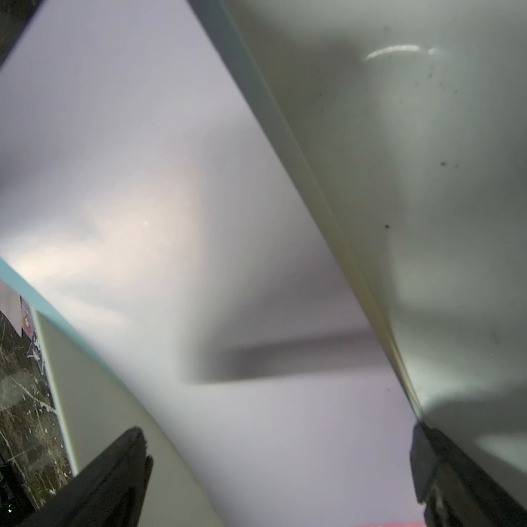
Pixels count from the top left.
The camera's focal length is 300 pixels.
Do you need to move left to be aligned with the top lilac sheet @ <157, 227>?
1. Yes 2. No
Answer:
1.
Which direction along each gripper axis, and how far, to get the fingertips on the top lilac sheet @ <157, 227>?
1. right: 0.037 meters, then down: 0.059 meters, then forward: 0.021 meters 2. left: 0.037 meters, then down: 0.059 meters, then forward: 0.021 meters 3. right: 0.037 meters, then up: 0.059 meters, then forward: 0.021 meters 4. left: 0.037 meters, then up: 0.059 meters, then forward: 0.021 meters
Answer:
4.
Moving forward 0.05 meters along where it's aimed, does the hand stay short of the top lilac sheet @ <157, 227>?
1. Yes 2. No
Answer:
2.
